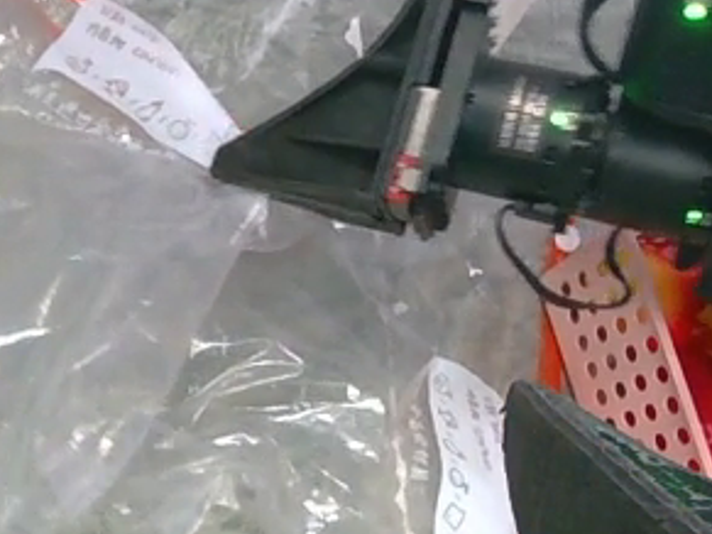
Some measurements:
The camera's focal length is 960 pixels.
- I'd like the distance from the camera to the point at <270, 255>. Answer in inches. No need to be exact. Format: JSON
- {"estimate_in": 19}
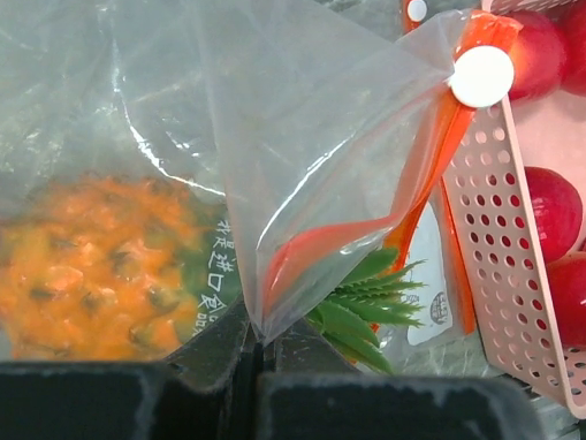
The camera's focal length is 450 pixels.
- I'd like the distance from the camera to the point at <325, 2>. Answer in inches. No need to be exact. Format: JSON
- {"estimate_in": 12}
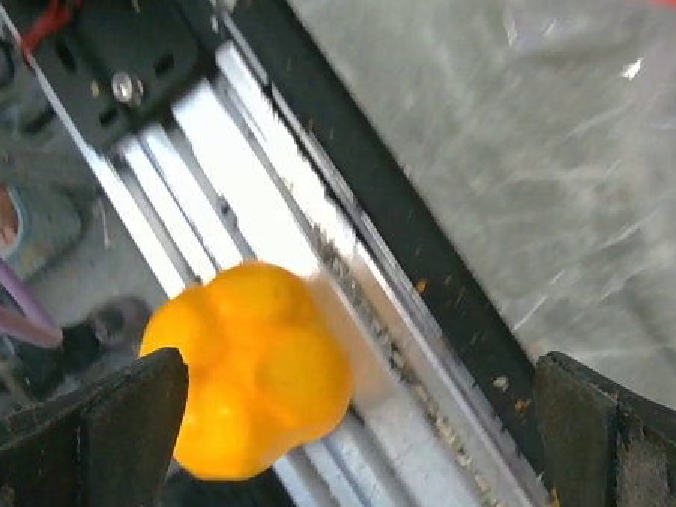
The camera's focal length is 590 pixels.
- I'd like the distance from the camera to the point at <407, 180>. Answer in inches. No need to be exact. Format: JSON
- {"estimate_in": 9}
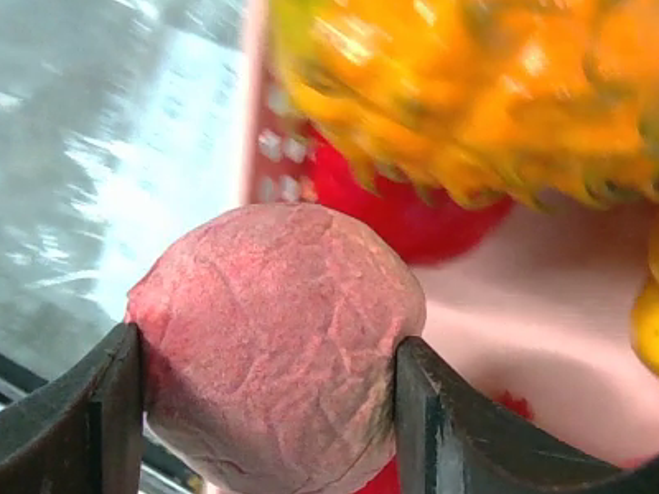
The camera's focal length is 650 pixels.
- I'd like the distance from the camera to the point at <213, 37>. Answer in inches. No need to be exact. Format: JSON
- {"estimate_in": 12}
